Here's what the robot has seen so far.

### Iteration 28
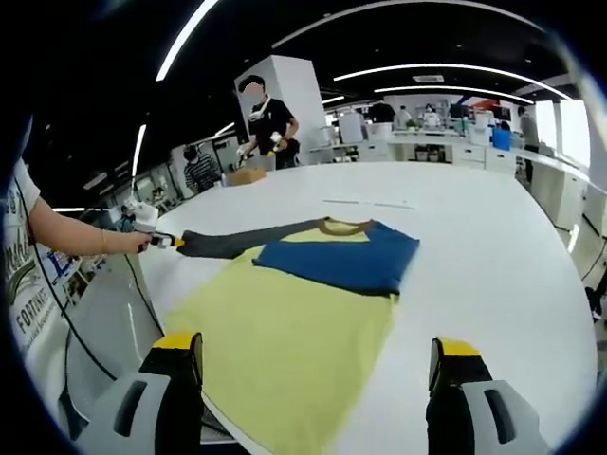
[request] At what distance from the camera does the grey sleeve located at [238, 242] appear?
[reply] Roughly 514mm from the viewpoint.
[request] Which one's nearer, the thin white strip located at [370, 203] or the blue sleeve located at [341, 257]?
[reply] The blue sleeve is nearer the lens.
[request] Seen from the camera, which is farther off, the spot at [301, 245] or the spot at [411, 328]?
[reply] Probably the spot at [301, 245].

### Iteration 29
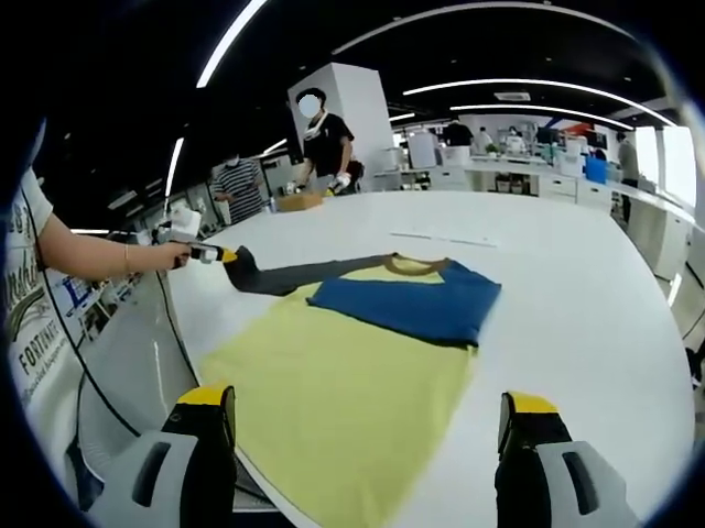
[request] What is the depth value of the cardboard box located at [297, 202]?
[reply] Around 1295mm.

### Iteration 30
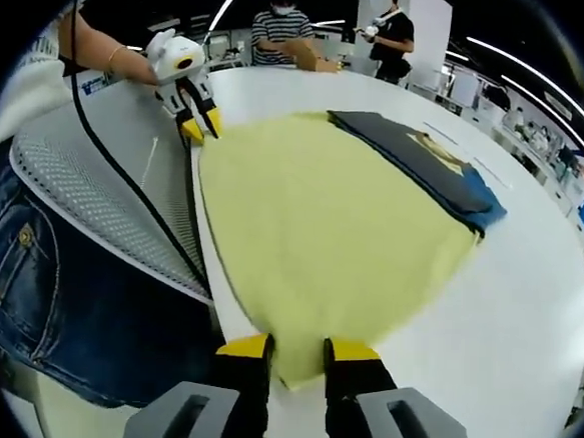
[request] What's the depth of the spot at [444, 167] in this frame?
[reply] Close to 271mm.

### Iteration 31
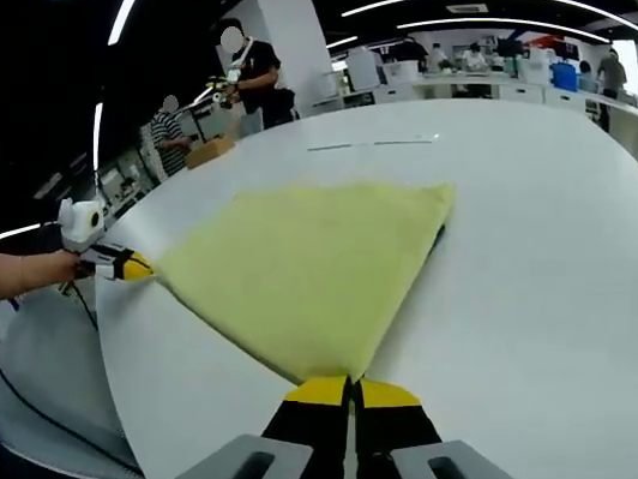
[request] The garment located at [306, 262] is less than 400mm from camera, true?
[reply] yes
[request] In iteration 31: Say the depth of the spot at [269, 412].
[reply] The spot at [269, 412] sits about 121mm away.
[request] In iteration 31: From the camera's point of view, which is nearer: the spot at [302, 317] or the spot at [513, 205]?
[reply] Pretty sure it's the spot at [302, 317].
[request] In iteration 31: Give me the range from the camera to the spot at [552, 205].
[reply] 173mm, roughly.
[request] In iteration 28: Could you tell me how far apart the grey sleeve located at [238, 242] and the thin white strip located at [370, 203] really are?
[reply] I get 382mm.
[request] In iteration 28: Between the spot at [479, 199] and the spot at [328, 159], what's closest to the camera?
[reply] The spot at [479, 199], I think.
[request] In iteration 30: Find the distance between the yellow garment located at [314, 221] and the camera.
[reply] Its depth is about 180mm.
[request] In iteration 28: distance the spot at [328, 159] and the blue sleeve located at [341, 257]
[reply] Approximately 2850mm.
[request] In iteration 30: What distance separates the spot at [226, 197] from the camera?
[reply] 200mm from the camera.
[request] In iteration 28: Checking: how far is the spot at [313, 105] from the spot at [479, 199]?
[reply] It comes to 3065mm.
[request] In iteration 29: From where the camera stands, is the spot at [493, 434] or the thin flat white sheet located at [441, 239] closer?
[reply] The spot at [493, 434] is the nearer one.
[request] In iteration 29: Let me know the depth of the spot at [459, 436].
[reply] Roughly 164mm.
